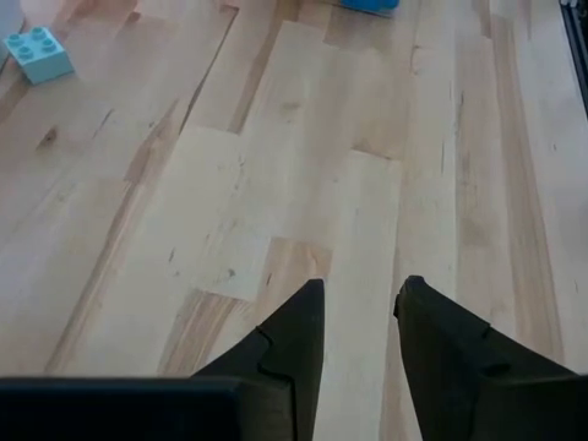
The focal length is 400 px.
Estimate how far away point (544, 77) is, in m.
0.42
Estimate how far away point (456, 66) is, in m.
0.40
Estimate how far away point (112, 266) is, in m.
0.25
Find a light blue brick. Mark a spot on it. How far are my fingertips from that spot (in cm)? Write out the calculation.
Where the fingertips would meet: pixel (361, 293), depth ≈ 11.0 cm
Light blue brick: pixel (36, 49), depth ≈ 29.4 cm
Forward = object depth − fingertip depth = 29.4 − 11.0 = 18.4 cm
Right of the fingertips ≈ -22.6 cm
Down from the fingertips ≈ -15.0 cm
Distance = √(forward² + right² + down²) = √(18.4² + (-22.6)² + (-15.0)²) = 32.8 cm
